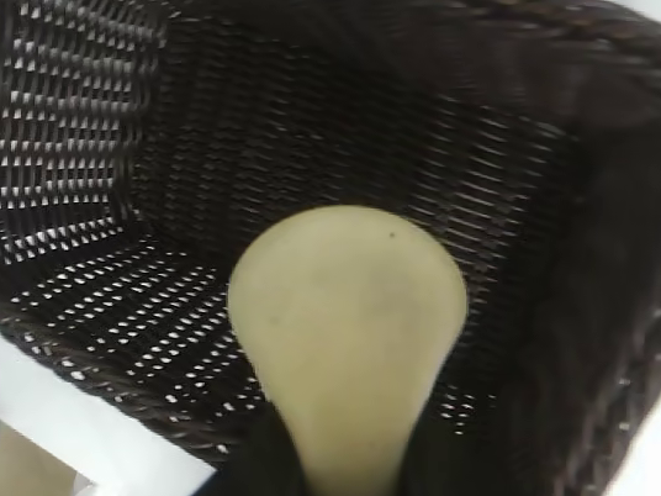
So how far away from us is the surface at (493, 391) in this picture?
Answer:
~281 mm
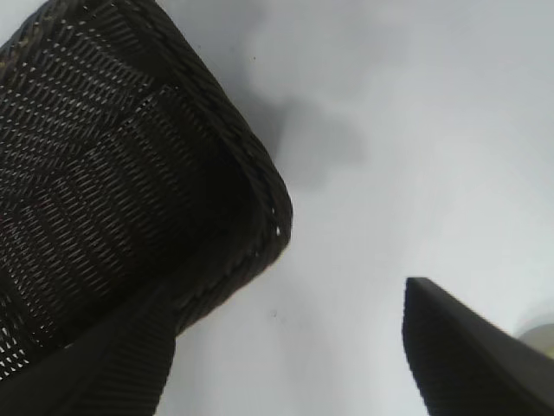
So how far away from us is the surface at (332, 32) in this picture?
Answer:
~316 mm
